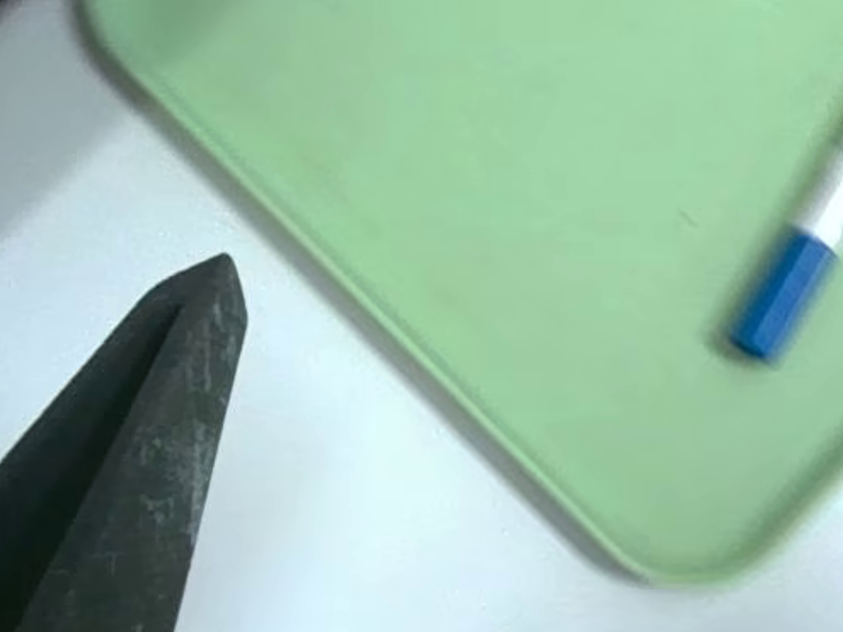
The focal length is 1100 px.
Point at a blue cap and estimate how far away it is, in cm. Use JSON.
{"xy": [760, 336], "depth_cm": 32.3}
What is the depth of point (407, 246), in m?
0.33
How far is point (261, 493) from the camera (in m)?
0.32
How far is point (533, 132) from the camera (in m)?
0.34
